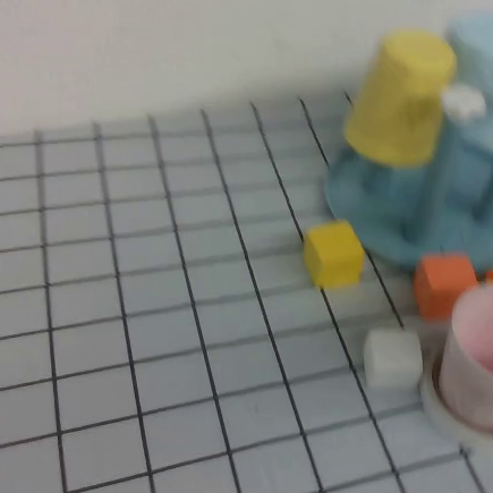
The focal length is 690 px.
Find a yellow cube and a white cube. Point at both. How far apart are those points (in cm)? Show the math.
Yellow cube: at (333, 254), depth ≈ 49.4 cm
White cube: at (393, 359), depth ≈ 44.9 cm
Gap across the image ≈ 8.1 cm
Depth gap = 49.4 − 44.9 = 4.5 cm
Distance = √(gap across the image² + depth gap²) = √(8.1² + 4.5²) = 9.3 cm
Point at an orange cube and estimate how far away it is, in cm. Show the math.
Position in the image: (444, 277)
Edge pixels: (445, 255), (445, 317)
Apparent size = 317 − 255 = 62 px
Real size ≈ 4.6 cm
Depth = focal length × real size ÷ apparent size = 690 × 4.6 ÷ 62 = 51.2 cm
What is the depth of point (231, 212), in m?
0.562
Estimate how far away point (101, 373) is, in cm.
44.8
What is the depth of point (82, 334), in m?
0.465
